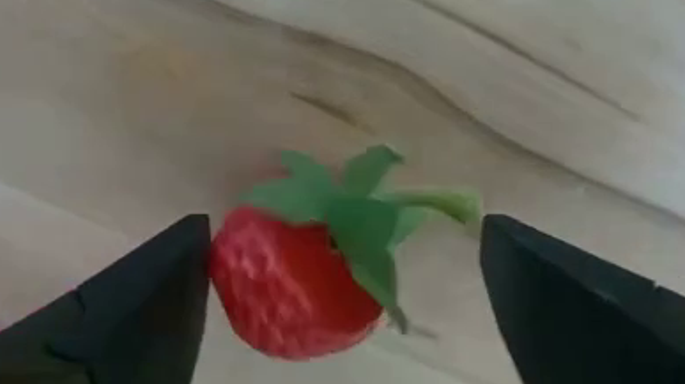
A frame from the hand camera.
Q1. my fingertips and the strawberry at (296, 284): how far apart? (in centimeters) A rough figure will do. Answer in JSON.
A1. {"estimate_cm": 2}

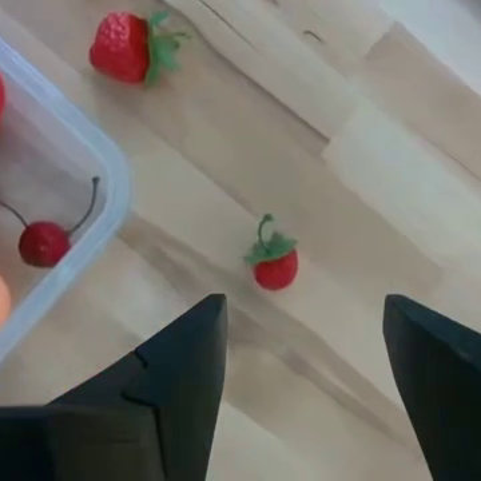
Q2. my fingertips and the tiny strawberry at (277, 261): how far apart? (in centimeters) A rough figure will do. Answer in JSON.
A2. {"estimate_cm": 12}

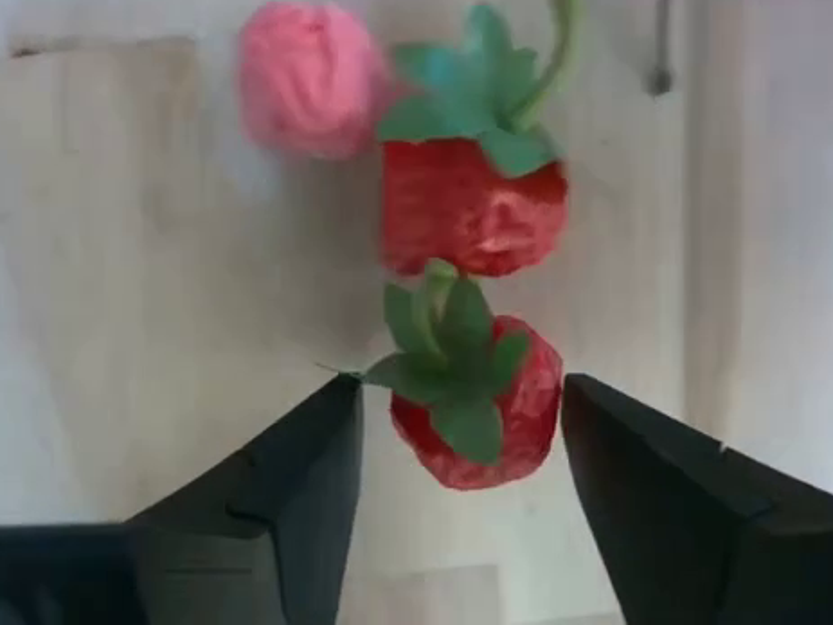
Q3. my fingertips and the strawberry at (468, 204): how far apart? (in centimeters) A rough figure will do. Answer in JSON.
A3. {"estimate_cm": 4}

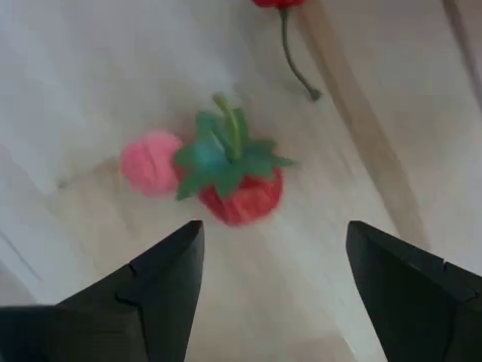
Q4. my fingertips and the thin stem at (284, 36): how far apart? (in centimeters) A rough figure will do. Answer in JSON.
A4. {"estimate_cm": 7}

